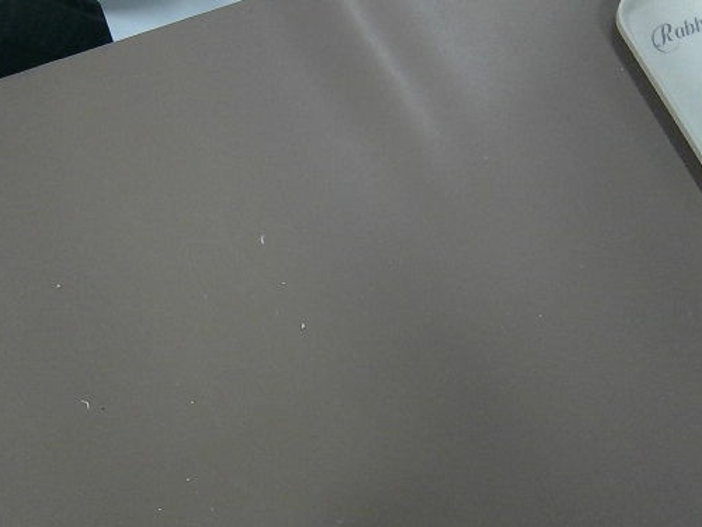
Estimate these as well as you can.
**Which is the far one, pixel <42, 373> or pixel <396, 131>?**
Pixel <396, 131>.

**Say which is more distant from the camera: pixel <447, 470> or pixel <346, 70>.**
Pixel <346, 70>.

**Find the distance between pixel <267, 245> and pixel <343, 482>. (in inches)**
7 inches.

**Guess how far pixel <343, 482> is from the lens. (in inches)**
17 inches.

**Work out how far pixel <267, 245> is from the camera's viewpoint. (in inches)**
19 inches.

**In this picture, how far from the camera is pixel <83, 273> in inches?**
18 inches.

